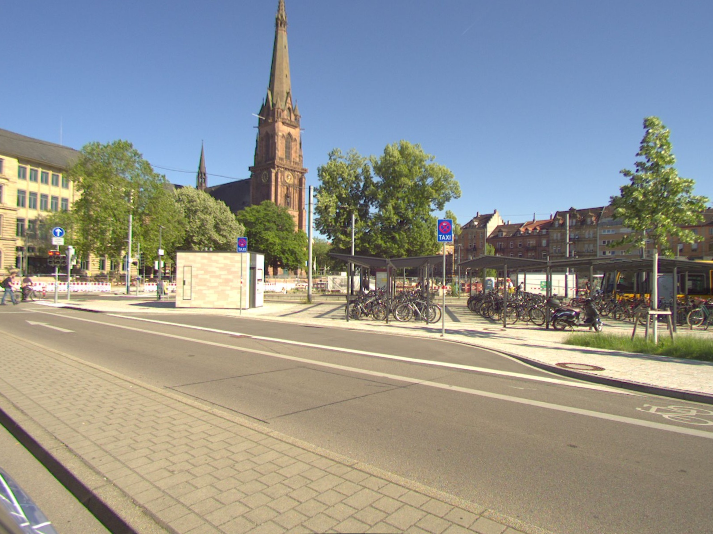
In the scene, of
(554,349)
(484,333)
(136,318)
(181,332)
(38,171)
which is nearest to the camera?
(554,349)

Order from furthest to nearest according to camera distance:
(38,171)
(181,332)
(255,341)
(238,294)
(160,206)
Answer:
(38,171) → (160,206) → (238,294) → (181,332) → (255,341)

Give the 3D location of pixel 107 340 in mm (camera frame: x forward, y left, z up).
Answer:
(10842, 6056, -1739)

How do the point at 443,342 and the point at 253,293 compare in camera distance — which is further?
the point at 253,293

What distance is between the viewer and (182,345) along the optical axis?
10370 mm

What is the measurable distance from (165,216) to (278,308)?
52.0 m

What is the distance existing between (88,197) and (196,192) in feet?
50.7

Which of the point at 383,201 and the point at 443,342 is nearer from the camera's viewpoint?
the point at 443,342

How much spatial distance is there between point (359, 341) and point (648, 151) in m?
8.89

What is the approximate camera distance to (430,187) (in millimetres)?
63853

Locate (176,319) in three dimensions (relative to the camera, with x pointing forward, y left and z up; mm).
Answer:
(17504, 7083, -2003)

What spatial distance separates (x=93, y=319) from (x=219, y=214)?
60377mm

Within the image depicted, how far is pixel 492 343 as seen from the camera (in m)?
11.1

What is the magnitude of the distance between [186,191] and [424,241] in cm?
4150

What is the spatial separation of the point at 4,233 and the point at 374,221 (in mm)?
55184

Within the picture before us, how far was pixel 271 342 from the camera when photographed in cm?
1139

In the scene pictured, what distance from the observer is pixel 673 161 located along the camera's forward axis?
1121cm

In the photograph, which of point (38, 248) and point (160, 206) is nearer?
point (160, 206)

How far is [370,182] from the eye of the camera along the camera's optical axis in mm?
68645

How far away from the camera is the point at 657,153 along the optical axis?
11.5m

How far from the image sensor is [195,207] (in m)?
72.8

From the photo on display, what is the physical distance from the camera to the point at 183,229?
67.6m

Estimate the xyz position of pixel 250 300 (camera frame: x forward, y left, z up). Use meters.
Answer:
(23.40, 5.56, -1.72)
